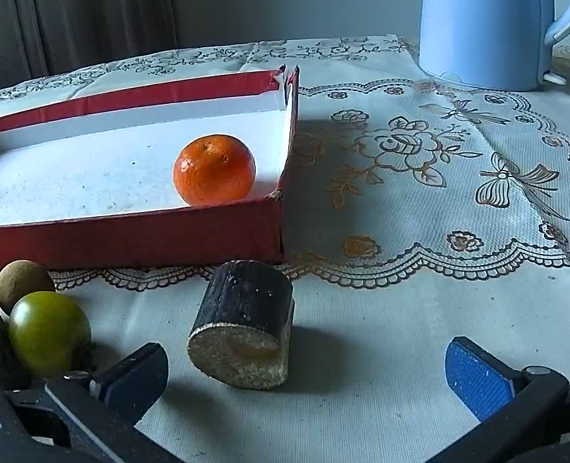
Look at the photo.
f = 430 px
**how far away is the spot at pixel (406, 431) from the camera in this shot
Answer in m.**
0.129 m

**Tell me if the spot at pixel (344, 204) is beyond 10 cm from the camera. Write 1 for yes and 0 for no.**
1

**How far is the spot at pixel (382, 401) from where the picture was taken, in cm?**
14.1 cm

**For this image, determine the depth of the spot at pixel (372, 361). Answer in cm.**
15.5 cm

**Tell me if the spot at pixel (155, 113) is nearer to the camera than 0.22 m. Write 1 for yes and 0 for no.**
0

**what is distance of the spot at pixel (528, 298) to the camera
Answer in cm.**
16.9 cm

